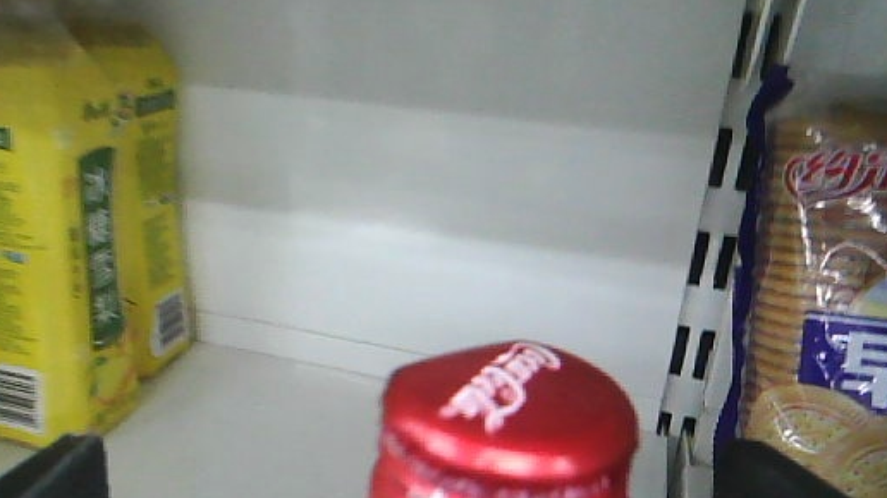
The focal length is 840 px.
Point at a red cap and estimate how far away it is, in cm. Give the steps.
Location: (506, 419)
Edges: (380, 457), (624, 484)
Span in pixels = sqrt((624 - 380)^2 + (484 - 457)^2) = 245 px
Physical span ≈ 2.6 cm
Depth = focal length * physical span / span in pixels = 840 * 2.6 / 245 = 8.9 cm
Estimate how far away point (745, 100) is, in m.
0.371
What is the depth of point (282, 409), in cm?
43.3
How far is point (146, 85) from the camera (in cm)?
39.7
